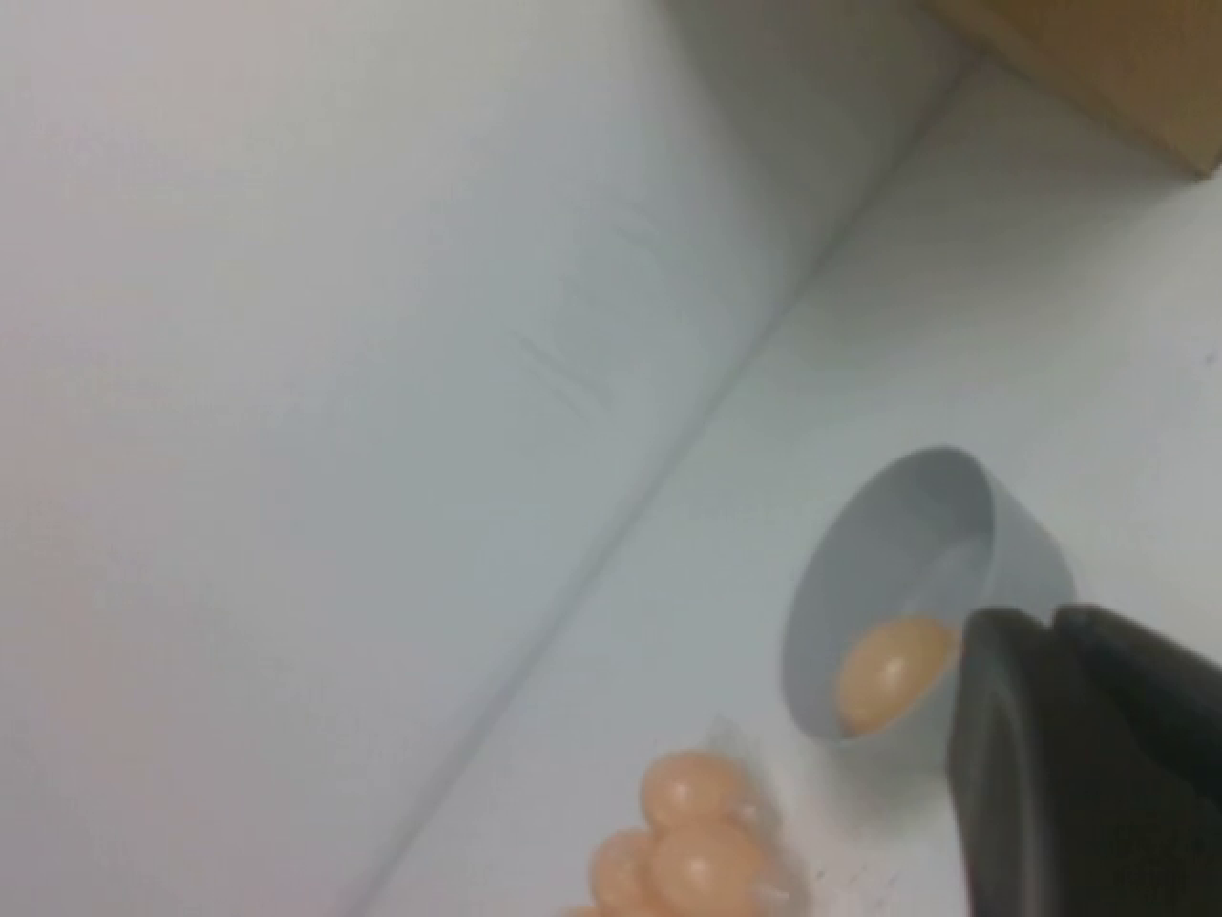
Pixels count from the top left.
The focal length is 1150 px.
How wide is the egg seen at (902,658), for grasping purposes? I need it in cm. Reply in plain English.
To grasp the egg seen at (902,658), the gripper must open about 2.9 cm.
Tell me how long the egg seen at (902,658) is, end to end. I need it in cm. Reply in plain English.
The length of the egg seen at (902,658) is about 4.9 cm.
